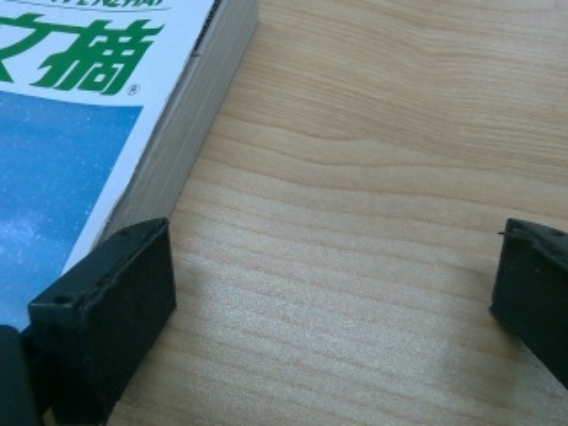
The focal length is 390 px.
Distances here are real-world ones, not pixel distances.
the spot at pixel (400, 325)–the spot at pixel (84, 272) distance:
7.3 cm
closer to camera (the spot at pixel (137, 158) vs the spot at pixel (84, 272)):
the spot at pixel (84, 272)
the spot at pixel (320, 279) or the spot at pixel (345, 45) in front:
the spot at pixel (320, 279)
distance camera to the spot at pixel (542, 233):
7.5 cm
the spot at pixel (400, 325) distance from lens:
9.7 cm
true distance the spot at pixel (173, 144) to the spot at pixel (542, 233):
9.2 cm
